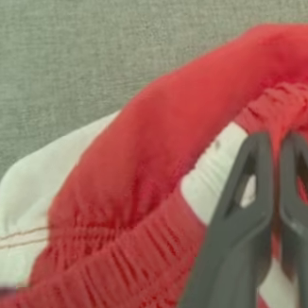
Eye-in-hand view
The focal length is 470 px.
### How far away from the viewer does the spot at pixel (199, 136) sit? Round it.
about 5 inches

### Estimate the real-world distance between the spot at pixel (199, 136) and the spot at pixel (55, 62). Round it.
about 3 inches

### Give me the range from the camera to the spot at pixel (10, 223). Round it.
about 5 inches

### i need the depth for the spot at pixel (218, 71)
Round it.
about 5 inches

